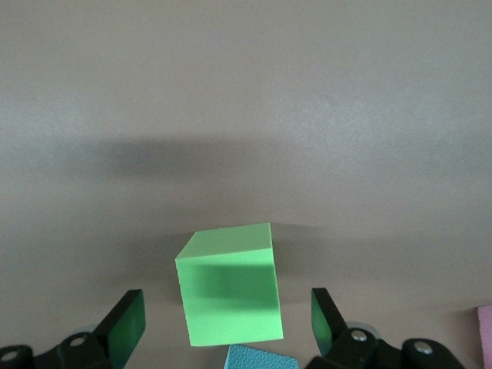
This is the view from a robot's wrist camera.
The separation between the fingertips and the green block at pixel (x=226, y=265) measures 0.019 meters.
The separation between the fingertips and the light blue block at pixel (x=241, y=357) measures 0.109 meters.
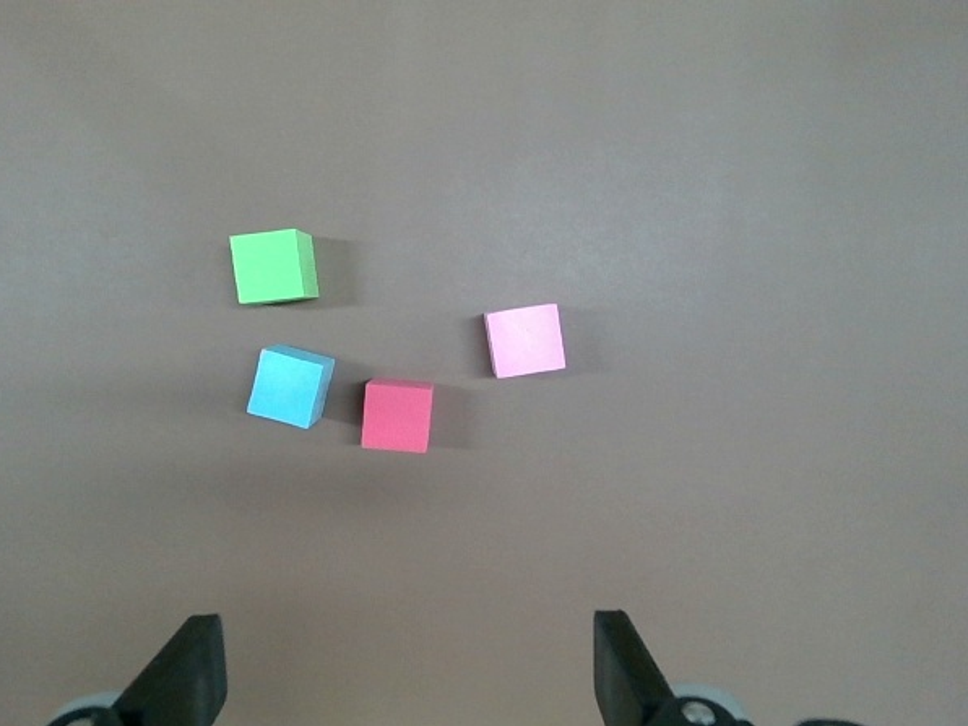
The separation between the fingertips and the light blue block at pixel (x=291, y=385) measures 0.434 meters.
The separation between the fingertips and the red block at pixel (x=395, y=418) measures 0.413 meters.
